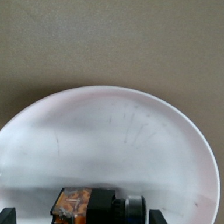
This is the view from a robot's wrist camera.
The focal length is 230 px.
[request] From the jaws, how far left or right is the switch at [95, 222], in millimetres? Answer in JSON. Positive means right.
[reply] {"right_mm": 8}
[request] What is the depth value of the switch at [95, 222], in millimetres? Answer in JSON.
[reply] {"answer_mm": 155}
